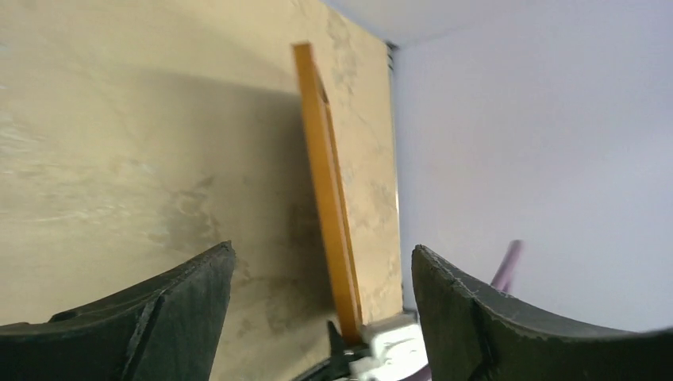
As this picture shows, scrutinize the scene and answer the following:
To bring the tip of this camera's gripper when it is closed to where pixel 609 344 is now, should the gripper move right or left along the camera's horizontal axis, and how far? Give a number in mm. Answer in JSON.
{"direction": "right", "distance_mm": 42}

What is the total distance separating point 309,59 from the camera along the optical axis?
0.34 meters

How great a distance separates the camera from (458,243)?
86.8 cm

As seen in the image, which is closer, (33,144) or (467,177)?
(33,144)

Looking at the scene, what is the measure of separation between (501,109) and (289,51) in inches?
20.24

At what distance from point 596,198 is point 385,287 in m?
0.49

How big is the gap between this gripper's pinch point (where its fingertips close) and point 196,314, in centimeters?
5.8

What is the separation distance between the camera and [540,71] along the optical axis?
75.4 cm

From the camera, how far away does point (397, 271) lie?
0.87 meters

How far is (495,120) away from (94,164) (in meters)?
0.79

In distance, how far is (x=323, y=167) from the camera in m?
0.35

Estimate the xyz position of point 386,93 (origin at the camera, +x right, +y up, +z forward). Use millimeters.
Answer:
(114, 259, 880)

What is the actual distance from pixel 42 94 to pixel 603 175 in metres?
0.90

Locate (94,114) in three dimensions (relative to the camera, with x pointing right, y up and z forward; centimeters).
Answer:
(-26.7, 8.5, 36.3)

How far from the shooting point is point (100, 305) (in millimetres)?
80

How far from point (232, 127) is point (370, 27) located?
0.50 m

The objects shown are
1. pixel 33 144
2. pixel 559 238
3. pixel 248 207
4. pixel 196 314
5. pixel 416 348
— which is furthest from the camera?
pixel 559 238

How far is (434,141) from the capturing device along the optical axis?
903 mm

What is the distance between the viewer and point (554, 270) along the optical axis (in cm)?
74.1

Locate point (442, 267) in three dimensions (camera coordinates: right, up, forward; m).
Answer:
(0.033, -0.024, 0.112)

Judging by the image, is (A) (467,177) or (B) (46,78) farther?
(A) (467,177)

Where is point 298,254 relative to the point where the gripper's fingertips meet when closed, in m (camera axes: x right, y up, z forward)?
(-0.068, -0.082, 0.446)

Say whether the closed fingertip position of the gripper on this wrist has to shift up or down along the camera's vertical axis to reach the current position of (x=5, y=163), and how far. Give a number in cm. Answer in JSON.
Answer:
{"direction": "up", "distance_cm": 5.1}

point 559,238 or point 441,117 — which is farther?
point 441,117

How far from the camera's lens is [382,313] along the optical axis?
2.643ft

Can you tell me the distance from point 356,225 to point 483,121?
0.41m

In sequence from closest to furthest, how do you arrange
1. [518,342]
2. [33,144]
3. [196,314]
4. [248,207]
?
[518,342]
[196,314]
[33,144]
[248,207]
